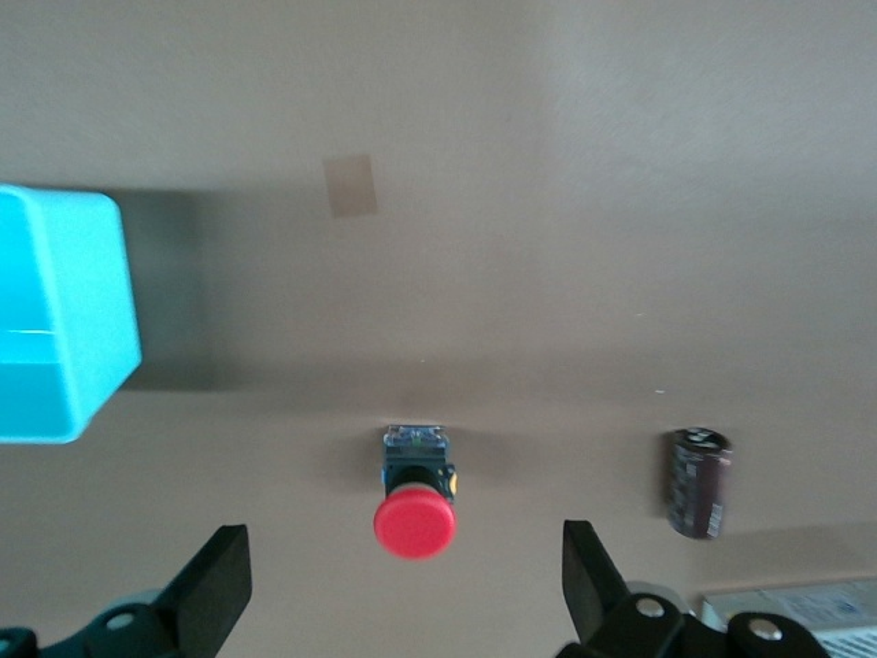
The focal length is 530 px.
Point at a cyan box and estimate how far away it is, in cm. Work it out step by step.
Pixel: (69, 321)
Endpoints: (70, 192), (70, 440)
Size in the image = 440 − 192 = 248 px
Physical size ≈ 10.8 cm
Depth = focal length × physical size / size in the image = 530 × 10.8 / 248 = 23.1 cm
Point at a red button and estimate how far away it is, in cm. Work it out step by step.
Pixel: (415, 521)
Endpoints: (374, 523), (455, 523)
Size in the image = 455 − 374 = 81 px
Physical size ≈ 3.8 cm
Depth = focal length × physical size / size in the image = 530 × 3.8 / 81 = 24.9 cm
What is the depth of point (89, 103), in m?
0.253
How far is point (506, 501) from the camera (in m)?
0.333
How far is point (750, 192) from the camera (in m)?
0.281
